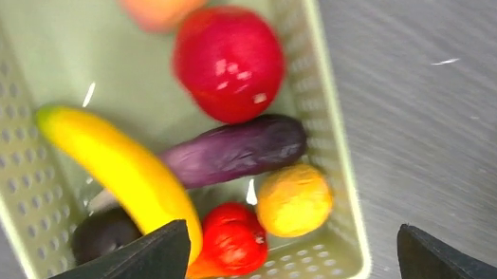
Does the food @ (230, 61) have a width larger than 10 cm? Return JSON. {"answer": false}
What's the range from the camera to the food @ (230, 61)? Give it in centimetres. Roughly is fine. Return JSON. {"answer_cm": 23}
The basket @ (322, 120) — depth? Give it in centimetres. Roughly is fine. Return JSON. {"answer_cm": 26}
